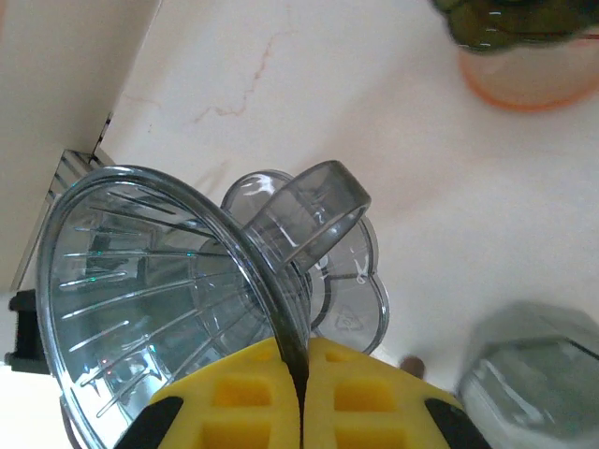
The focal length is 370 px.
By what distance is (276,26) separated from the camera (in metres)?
0.37

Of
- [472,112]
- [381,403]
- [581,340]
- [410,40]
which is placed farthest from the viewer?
[410,40]

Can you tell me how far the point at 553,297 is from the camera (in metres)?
0.24

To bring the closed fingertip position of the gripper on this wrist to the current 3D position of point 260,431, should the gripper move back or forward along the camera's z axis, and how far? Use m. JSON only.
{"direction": "back", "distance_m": 0.036}

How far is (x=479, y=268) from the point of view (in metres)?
0.27

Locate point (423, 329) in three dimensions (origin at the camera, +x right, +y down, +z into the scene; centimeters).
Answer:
(9.7, 8.1, 28.4)

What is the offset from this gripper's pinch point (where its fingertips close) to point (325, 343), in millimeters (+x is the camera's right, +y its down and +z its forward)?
(5, -6, -8)

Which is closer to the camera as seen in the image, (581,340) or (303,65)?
(581,340)

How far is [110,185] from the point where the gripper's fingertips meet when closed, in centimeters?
7.7

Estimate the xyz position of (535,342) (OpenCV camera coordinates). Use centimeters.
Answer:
(16.1, 8.0, 24.6)

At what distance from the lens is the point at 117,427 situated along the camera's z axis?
5.86 inches

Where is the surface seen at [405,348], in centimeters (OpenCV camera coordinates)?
(8.5, 9.8, 28.9)

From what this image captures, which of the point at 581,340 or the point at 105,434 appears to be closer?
the point at 105,434

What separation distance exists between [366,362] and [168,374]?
11.3 cm

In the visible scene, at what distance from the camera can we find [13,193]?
1.756ft

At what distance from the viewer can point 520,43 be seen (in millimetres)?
181

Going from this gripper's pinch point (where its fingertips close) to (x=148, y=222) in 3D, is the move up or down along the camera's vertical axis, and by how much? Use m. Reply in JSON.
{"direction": "up", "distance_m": 0.035}

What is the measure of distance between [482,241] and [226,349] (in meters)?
0.20

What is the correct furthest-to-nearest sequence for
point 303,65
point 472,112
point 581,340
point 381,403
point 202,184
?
point 202,184 → point 303,65 → point 472,112 → point 581,340 → point 381,403

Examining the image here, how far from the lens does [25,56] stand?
45.4 cm

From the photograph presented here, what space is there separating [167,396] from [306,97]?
1.058ft

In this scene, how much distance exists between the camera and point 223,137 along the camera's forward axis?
398 mm

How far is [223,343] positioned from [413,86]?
249mm

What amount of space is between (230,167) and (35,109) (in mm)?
319

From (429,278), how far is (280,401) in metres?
0.24

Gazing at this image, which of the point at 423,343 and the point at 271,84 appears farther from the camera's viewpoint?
the point at 271,84

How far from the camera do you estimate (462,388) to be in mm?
267
